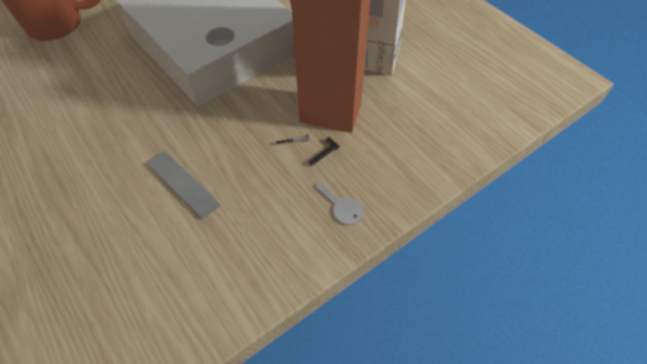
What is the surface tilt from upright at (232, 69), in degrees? 0°
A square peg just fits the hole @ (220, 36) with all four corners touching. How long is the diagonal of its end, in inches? 1.2 in
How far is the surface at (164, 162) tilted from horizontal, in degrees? 0°
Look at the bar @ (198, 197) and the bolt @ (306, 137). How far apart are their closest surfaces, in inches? 3.2 in
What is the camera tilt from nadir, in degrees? 35°
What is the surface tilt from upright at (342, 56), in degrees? 0°
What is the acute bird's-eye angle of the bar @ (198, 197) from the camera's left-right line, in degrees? 45°
